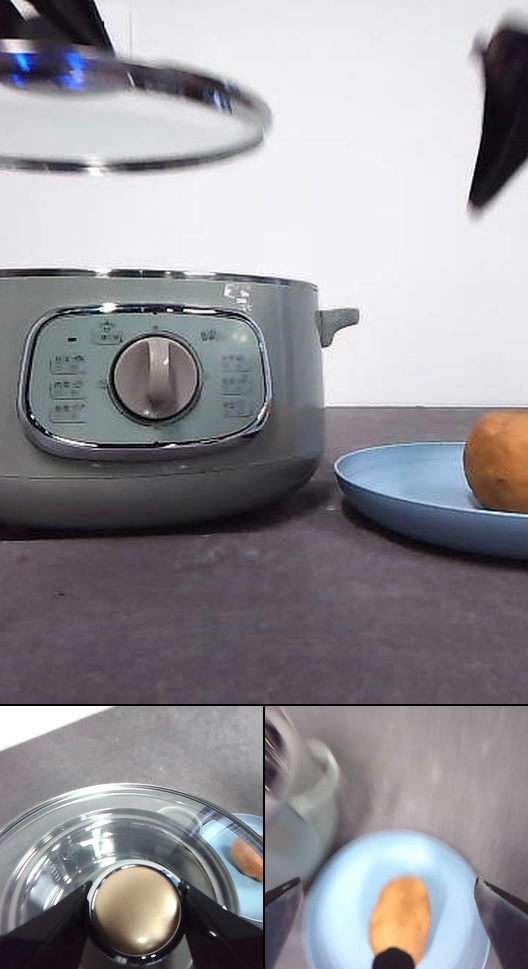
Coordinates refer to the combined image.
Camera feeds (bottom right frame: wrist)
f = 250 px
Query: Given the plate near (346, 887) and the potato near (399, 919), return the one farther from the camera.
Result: plate
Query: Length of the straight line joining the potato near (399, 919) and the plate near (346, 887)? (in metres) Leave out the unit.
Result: 0.099
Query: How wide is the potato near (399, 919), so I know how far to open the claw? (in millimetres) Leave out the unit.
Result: 57
